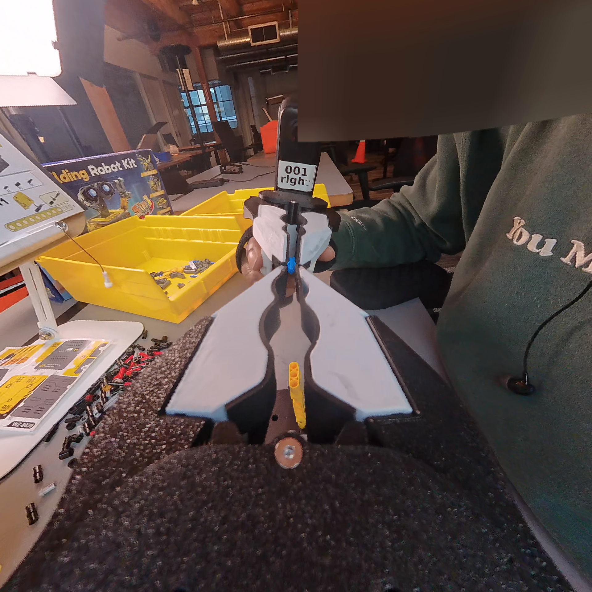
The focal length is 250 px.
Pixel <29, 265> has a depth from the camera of 12.0 inches.
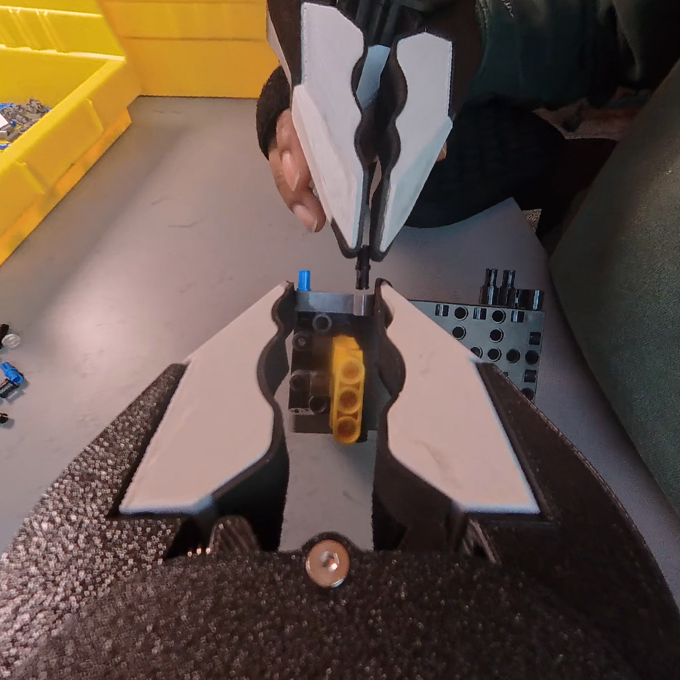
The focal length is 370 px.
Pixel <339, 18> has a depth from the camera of 5.7 inches.
